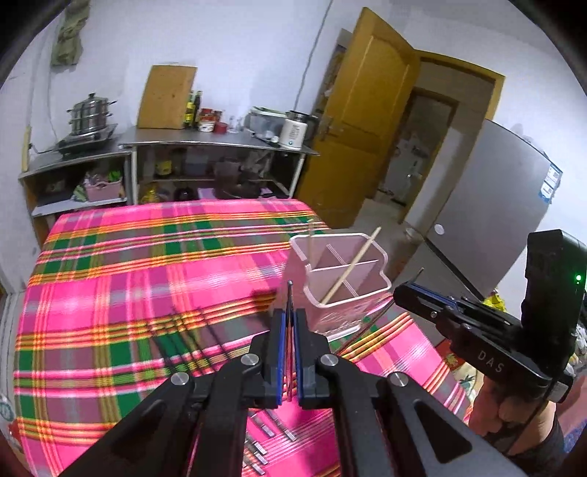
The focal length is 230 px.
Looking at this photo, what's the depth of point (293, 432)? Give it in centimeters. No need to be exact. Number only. 22
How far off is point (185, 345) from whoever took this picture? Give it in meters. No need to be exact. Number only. 0.27
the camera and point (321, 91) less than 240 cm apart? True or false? True.
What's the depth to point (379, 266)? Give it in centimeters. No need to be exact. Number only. 34
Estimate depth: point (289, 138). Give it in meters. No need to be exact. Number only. 1.22
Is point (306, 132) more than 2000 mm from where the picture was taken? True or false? False.
